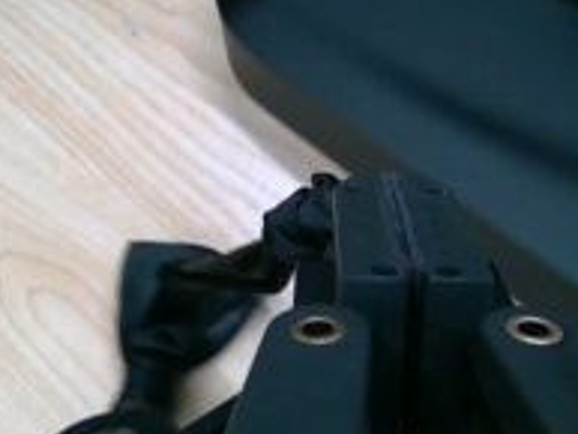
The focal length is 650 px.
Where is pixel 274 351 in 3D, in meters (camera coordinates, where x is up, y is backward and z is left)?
(-0.014, -0.070, 0.001)

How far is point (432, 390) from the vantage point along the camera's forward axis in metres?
0.081

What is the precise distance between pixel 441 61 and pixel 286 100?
0.246 ft

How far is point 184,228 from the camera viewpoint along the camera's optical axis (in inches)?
9.23

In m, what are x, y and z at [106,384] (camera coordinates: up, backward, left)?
(-0.051, -0.203, 0.055)

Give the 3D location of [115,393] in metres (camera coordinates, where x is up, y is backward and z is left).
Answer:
(-0.053, -0.201, 0.052)

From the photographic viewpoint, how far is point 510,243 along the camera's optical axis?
0.186m

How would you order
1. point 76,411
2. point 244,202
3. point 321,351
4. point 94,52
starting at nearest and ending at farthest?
point 321,351 < point 76,411 < point 244,202 < point 94,52

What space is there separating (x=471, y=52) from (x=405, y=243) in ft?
0.684

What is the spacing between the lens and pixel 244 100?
271 millimetres

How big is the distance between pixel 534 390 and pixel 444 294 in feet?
0.061

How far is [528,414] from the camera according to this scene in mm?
60

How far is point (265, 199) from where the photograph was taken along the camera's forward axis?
0.784ft

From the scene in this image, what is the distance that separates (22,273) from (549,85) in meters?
0.212

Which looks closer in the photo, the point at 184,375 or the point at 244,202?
the point at 184,375

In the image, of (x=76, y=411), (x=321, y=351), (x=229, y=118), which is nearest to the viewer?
(x=321, y=351)

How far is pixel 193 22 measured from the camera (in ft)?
1.000

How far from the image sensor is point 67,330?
0.705 ft

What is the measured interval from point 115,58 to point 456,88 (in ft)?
0.493

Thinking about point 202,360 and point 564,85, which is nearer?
point 202,360

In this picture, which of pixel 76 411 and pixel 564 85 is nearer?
pixel 76 411

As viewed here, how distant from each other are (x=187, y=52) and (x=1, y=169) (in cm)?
9.2

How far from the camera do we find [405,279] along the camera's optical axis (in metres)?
0.081
